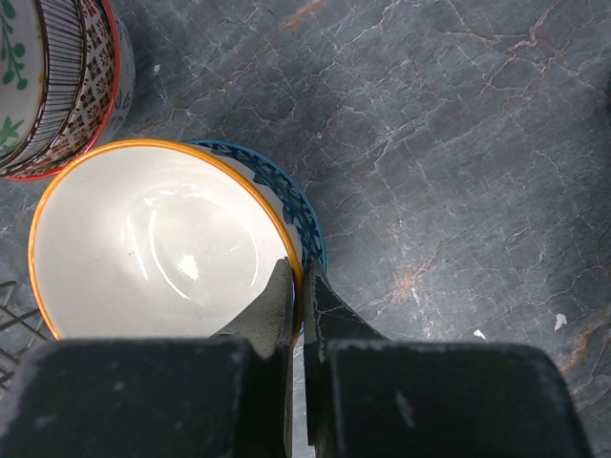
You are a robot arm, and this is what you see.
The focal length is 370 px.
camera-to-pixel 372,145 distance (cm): 21.8
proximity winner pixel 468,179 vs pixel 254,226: pixel 254,226
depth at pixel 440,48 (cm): 20.4
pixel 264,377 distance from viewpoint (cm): 4.4
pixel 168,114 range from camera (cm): 22.8
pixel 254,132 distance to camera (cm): 22.4
